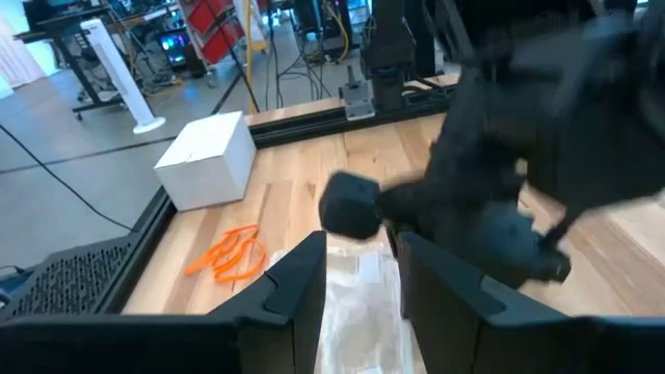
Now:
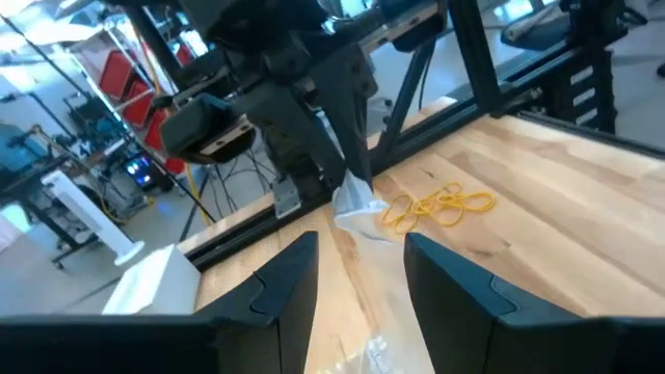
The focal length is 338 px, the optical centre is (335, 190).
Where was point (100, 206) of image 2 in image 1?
[129, 70]
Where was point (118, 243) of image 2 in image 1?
[141, 113]
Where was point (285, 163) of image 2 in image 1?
[377, 65]
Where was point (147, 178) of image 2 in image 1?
[179, 58]
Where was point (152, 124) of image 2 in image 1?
[200, 2]
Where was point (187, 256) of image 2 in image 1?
[249, 128]
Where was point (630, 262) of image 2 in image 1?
out of view
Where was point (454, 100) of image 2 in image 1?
hidden
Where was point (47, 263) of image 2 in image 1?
[66, 110]
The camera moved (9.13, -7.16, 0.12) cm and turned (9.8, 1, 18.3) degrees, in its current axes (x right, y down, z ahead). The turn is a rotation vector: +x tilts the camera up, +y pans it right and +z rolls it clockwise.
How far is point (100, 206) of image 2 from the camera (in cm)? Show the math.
Same point in image 1: (129, 70)
Lens distortion: small
Without the rotation = (129, 70) rotated by (-9.8, -1, -18.3) degrees = (109, 199)
Shift in x = 109 - 100 = 9 px, too small to triangulate
Depth by eye ~ 361.0 cm
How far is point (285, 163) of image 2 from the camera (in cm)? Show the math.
Same point in image 1: (377, 65)
Lens distortion: small
Without the rotation = (377, 65) rotated by (-9.8, -1, -18.3) degrees = (339, 121)
Shift in x = 339 - 285 = 54 px
Pixels from centre = 339 - 335 = 4 px
Depth = (focal length * move right - pixels from centre * move ahead) / shift = (338 * 9.13 - 4 * 0.12) / 54 = (3085.94 - 0.48) / 54 = 3085.46 / 54 = 57.1 cm
